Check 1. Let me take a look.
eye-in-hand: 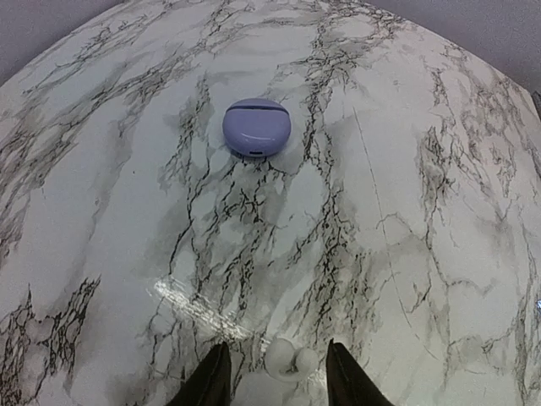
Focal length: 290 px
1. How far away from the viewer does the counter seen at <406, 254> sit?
17.6 cm
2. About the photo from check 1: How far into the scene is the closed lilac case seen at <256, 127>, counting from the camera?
18.8 cm
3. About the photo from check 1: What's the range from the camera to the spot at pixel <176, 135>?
20.3 cm
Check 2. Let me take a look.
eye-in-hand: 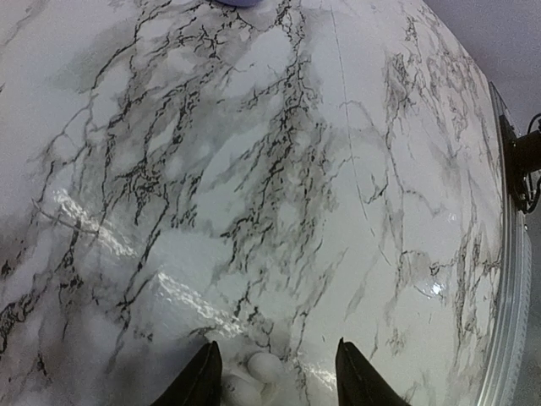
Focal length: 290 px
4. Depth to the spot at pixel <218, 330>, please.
10.0 cm
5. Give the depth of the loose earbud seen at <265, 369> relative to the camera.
10.1 cm
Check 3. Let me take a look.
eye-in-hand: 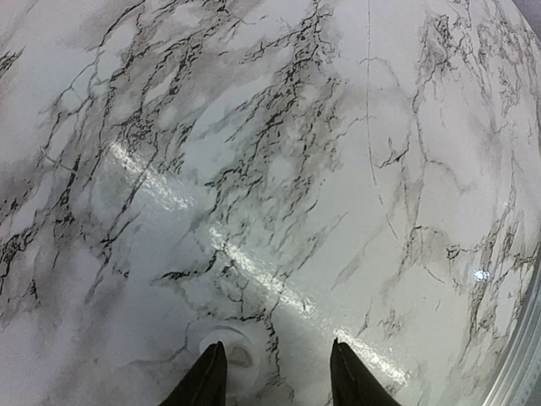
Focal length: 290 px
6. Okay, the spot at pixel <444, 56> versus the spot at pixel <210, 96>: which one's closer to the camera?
The spot at pixel <210, 96>
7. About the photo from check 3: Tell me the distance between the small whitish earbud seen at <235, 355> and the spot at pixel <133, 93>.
11.8 cm
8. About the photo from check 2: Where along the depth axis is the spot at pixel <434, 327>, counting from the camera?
15.8 cm
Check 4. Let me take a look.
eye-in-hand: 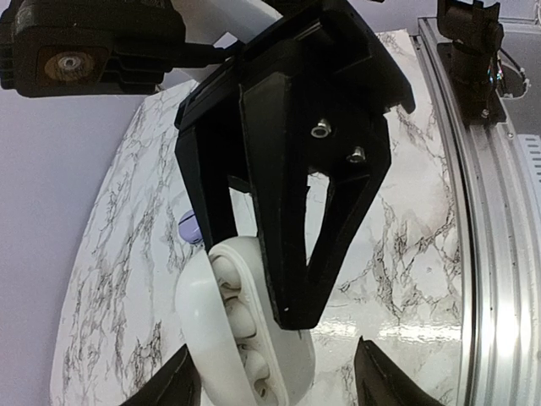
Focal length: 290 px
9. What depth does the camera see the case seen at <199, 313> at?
7.6 cm
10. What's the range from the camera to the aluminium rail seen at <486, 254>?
24.7 cm
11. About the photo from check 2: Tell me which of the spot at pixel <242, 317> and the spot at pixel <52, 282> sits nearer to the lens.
The spot at pixel <52, 282>
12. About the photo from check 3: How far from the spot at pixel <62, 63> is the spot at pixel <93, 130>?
4.2 cm
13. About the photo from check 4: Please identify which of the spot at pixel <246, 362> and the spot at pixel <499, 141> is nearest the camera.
The spot at pixel <246, 362>
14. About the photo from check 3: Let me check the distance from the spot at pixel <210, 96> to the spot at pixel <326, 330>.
11.5 cm
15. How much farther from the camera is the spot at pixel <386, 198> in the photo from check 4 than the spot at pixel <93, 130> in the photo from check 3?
22.3 cm
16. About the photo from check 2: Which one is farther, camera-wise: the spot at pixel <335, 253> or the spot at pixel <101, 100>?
The spot at pixel <335, 253>
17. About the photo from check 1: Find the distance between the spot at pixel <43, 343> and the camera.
12.1 cm
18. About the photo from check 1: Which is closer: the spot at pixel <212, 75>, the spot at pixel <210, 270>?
The spot at pixel <210, 270>
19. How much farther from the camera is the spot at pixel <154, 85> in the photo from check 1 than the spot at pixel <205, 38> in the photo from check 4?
13.7 cm
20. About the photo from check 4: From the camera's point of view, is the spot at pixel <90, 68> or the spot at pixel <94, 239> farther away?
The spot at pixel <94, 239>
